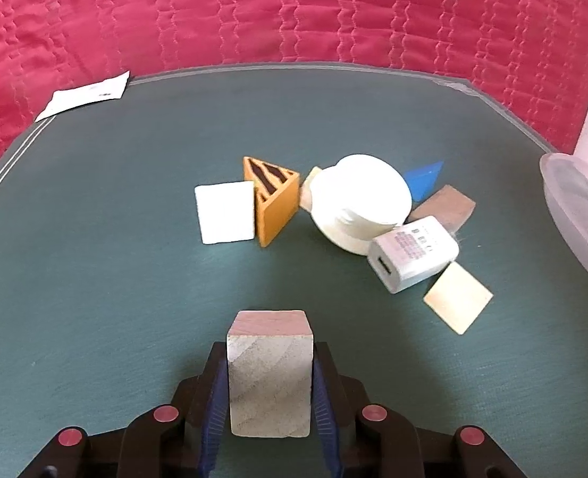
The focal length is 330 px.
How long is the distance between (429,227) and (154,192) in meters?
0.19

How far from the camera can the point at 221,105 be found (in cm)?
34.6

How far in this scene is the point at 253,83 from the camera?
406 millimetres

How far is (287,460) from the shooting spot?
10.8 centimetres

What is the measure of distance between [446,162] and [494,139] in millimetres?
139

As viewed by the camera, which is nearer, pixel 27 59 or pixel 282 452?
pixel 282 452

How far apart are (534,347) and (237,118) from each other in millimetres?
321

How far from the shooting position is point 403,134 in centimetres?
31.5

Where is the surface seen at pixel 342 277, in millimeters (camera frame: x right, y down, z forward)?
(26, 21, 177)

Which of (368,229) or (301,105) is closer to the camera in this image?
(368,229)

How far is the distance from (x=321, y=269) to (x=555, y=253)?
0.662 feet

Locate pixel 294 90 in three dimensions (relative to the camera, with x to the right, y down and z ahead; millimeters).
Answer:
(3, -189, 388)

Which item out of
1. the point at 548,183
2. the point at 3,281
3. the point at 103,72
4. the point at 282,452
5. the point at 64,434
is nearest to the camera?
the point at 64,434

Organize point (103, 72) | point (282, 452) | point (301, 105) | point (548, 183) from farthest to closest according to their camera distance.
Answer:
1. point (103, 72)
2. point (301, 105)
3. point (548, 183)
4. point (282, 452)

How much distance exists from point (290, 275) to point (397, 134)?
0.716 ft

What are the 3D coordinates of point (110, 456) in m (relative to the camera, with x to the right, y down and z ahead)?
(-0.044, 0.052, 0.056)

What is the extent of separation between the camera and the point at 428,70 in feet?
1.77

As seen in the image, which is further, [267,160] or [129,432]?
[267,160]

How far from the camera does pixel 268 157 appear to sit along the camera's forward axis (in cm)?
26.3

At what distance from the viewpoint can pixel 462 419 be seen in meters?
0.12

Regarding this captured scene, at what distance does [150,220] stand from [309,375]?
15.4cm

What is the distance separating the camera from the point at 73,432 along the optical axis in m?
0.06

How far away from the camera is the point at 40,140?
1.009ft
